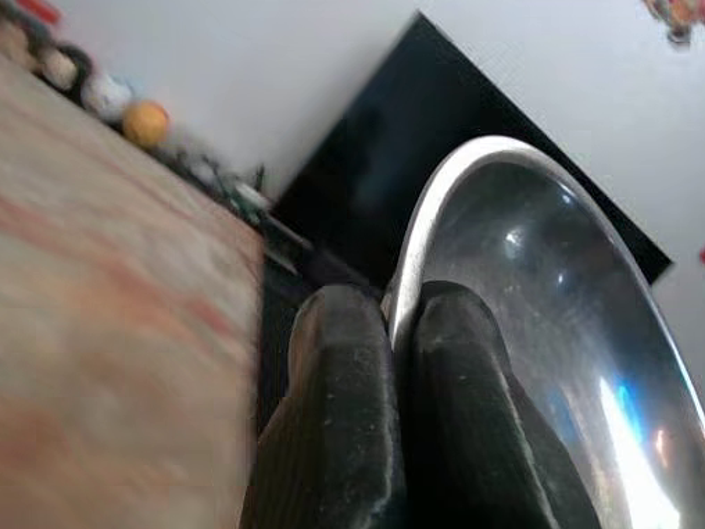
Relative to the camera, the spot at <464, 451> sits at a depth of 6.0 centimetres.
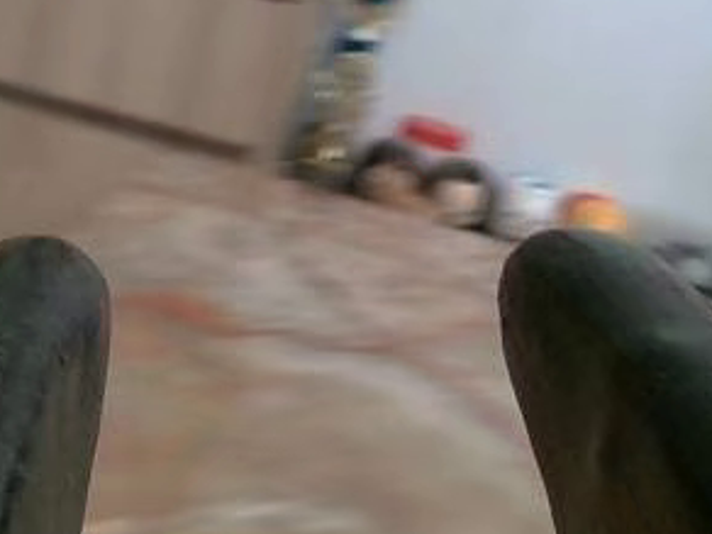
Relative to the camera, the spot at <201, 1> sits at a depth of 95.0 centimetres.
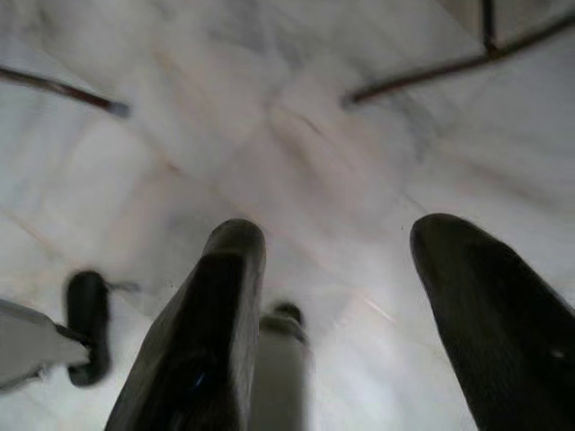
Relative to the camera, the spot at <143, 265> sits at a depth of 65.8 centimetres.
